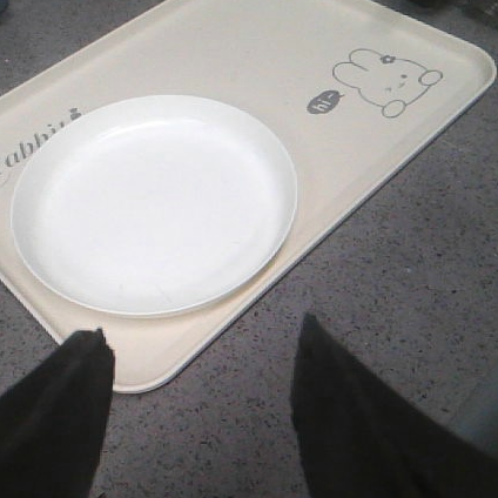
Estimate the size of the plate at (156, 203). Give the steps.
Actual size ≈ 18.1 cm
Edges: (12, 205), (296, 205)
Size in pixels = 296 − 12 = 284 px
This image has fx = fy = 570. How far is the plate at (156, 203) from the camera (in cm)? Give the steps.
Depth = focal length × actual size / size in pixels = 570 × 18.1 / 284 = 36.3 cm
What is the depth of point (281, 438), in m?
0.293
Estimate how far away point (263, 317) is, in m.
0.335
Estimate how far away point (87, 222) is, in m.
0.378
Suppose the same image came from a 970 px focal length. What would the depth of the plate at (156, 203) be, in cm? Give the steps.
Depth = focal length × actual size / size in pixels = 970 × 18.1 / 284 = 61.8 cm
